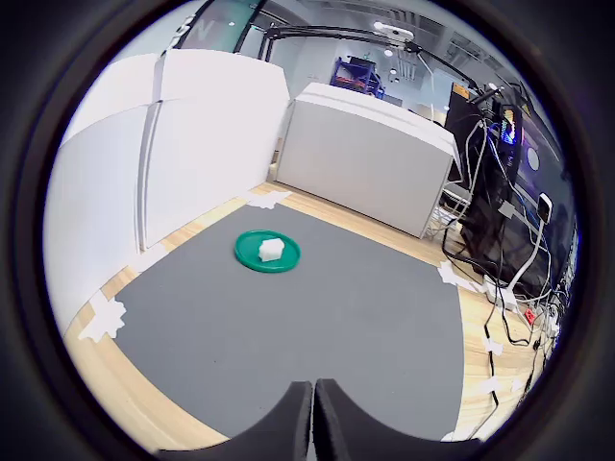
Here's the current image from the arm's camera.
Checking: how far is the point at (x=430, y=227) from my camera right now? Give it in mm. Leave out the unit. 587
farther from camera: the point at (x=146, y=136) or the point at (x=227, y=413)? point at (x=146, y=136)
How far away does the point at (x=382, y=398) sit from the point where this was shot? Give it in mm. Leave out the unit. 193
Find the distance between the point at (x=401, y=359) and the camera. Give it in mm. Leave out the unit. 238
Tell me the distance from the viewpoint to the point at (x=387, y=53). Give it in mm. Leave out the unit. 4020
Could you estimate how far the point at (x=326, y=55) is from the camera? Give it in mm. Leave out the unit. 3801
